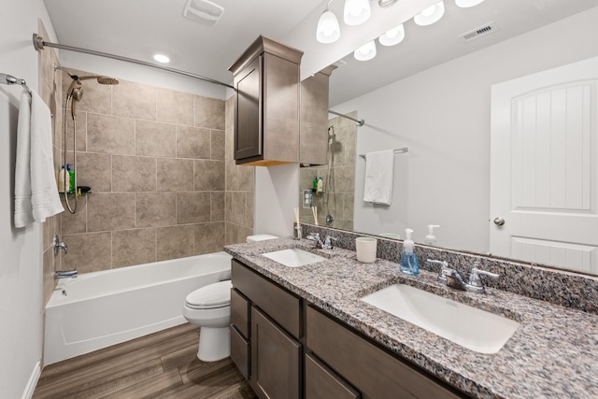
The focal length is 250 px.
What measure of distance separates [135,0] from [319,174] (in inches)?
68.6

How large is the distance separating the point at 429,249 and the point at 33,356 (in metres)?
2.43

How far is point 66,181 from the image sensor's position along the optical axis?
214 centimetres

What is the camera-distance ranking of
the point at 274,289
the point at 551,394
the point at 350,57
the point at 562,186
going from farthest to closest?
the point at 350,57
the point at 274,289
the point at 562,186
the point at 551,394

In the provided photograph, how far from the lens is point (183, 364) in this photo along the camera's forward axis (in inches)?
72.1

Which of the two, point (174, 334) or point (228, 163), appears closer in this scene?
point (174, 334)

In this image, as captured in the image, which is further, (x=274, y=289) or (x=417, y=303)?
(x=274, y=289)

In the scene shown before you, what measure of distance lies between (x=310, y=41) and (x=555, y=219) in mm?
1825

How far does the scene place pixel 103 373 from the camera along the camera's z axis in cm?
175

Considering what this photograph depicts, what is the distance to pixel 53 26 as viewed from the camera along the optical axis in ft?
6.72

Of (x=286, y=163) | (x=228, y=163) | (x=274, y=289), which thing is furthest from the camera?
(x=228, y=163)

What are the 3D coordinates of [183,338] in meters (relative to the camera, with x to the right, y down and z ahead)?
(-0.98, 1.18, 2.16)

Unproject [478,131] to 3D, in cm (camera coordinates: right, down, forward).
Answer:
(75, -28, 106)

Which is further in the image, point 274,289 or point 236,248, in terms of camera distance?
point 236,248

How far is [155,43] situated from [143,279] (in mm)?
2341

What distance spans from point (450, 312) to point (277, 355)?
761 mm

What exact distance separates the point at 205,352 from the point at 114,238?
1.60m

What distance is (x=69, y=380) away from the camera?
1.67 metres

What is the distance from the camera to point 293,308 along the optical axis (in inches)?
41.6

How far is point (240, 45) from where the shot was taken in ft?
7.66

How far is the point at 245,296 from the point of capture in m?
1.50

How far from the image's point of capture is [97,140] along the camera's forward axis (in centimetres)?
251

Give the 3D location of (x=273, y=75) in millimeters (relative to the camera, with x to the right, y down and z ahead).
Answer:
(-183, -887, 1818)
